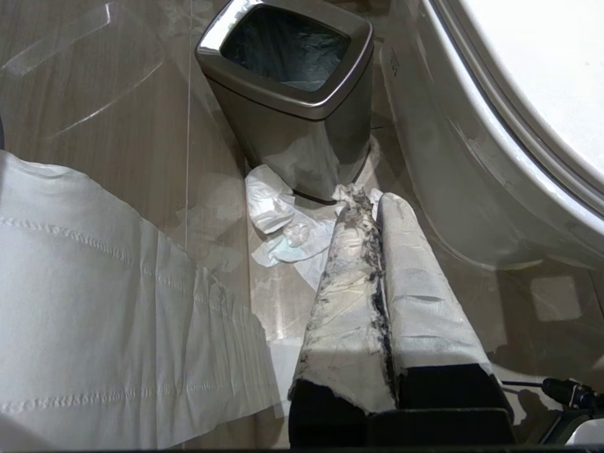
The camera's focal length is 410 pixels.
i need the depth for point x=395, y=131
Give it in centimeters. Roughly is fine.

85 centimeters.

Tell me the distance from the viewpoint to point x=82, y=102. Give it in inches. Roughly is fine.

14 inches.

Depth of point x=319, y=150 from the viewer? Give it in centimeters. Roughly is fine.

61 centimeters.

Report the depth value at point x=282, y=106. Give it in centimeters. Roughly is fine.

55 centimeters.

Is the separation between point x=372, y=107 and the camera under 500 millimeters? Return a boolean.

False

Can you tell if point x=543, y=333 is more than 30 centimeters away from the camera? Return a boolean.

True

